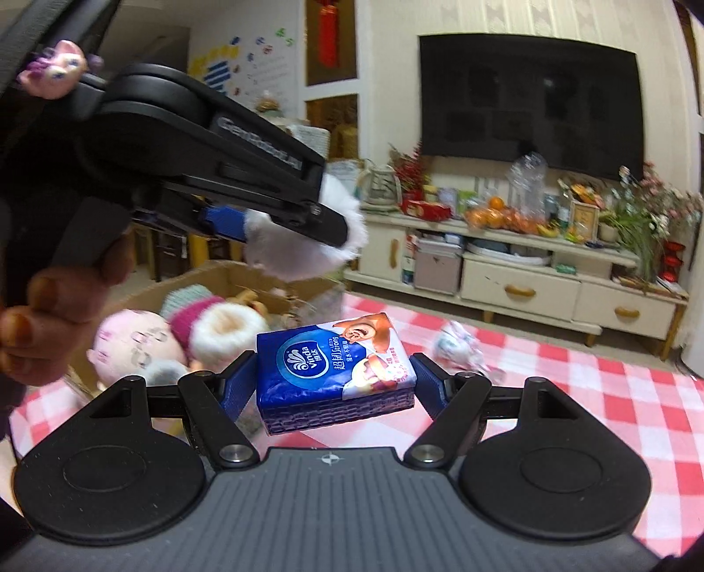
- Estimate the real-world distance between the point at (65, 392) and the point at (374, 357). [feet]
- Just about 1.4 ft.
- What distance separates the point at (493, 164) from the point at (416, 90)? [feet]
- They're about 1.8 ft apart.
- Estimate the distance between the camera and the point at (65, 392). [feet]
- Approximately 1.0 ft.
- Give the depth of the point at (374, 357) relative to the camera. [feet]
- Roughly 0.4 ft.
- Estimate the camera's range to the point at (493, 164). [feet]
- Depth: 4.6 ft.
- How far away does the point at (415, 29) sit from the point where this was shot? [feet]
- Approximately 4.4 ft.
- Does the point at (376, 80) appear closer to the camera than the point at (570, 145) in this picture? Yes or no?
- no
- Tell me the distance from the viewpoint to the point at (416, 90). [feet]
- Looks like 4.8 ft.
